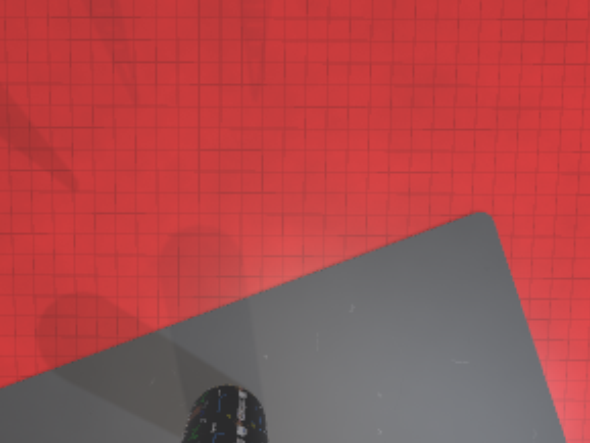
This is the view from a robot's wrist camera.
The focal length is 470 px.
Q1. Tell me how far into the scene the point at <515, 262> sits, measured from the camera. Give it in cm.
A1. 33.9 cm

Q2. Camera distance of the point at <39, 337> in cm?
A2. 30.1 cm

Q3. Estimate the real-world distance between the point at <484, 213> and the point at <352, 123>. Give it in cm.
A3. 10.8 cm

